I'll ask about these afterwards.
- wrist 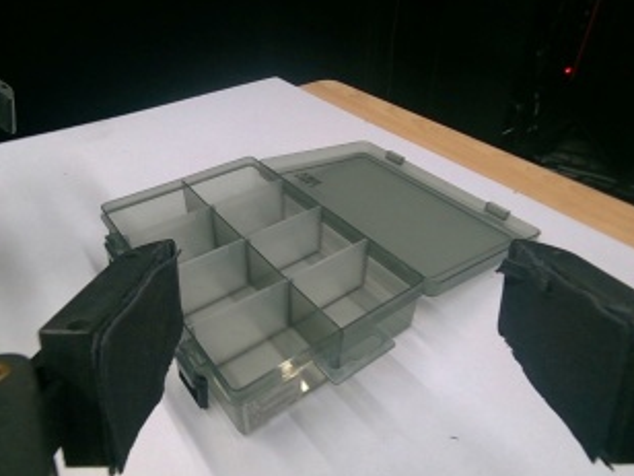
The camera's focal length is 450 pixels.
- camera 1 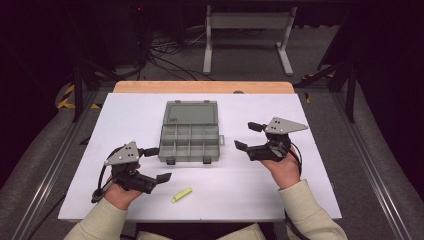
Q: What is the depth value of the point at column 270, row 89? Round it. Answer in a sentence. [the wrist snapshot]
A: The range from the camera to the point at column 270, row 89 is 62 centimeters.
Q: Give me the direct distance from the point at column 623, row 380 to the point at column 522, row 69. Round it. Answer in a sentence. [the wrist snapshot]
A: distance from the point at column 623, row 380 to the point at column 522, row 69 is roughly 168 centimeters
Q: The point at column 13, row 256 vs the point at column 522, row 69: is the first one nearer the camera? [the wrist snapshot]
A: yes
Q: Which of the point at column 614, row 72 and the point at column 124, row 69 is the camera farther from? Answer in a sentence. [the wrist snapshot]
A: Of the point at column 614, row 72 and the point at column 124, row 69, the more remote from the camera is the point at column 614, row 72.
